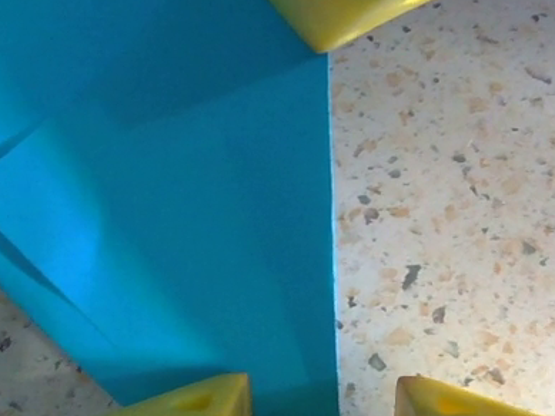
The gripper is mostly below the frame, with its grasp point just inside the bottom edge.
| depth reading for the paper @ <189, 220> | 11 centimeters |
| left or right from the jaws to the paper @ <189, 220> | left |
